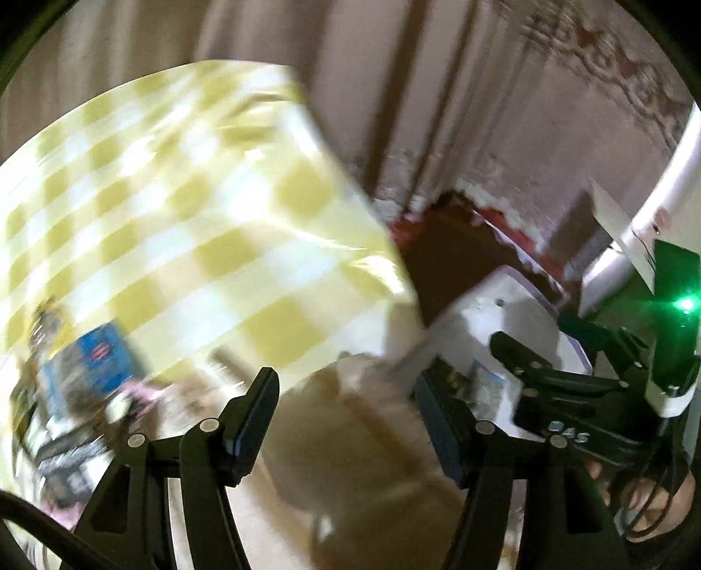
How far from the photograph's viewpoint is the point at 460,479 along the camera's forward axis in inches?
2.41

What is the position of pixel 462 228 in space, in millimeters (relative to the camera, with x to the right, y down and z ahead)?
(709, -453, 1505)

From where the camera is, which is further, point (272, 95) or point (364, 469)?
point (272, 95)

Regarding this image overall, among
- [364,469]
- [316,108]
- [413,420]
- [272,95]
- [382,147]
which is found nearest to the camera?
[364,469]

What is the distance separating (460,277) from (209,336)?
4.211ft

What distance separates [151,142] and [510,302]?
2.195 feet

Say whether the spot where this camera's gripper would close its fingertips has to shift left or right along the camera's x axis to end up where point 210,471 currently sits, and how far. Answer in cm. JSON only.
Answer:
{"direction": "left", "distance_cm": 3.5}

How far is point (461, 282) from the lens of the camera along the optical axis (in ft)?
4.153

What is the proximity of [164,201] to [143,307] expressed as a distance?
16.6 centimetres

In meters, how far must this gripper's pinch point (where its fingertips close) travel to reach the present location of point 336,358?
0.096

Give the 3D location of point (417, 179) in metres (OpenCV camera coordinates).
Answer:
(0.311, -0.537, 1.068)

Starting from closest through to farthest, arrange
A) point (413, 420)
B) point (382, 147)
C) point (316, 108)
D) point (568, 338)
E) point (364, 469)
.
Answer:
point (364, 469) < point (413, 420) < point (568, 338) < point (316, 108) < point (382, 147)

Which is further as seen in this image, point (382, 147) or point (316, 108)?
point (382, 147)

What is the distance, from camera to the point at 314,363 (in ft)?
0.719

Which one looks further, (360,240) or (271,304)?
(360,240)

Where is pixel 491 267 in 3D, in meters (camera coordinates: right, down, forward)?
(0.827, -0.199, 1.370)

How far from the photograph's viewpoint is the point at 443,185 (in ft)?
4.272

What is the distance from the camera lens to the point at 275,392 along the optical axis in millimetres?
107

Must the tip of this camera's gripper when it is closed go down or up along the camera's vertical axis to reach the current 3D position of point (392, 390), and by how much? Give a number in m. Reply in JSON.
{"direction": "down", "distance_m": 0.023}

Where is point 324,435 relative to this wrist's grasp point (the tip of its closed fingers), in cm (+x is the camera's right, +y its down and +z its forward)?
(-1.2, 4.0, 0.8)

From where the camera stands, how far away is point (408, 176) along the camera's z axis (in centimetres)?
92.9

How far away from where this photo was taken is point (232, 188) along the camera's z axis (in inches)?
11.33

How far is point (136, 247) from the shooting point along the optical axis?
0.248 metres

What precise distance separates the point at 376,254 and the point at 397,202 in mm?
866

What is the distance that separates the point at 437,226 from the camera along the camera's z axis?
1.472m

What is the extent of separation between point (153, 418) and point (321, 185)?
266 millimetres

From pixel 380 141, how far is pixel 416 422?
0.935 metres
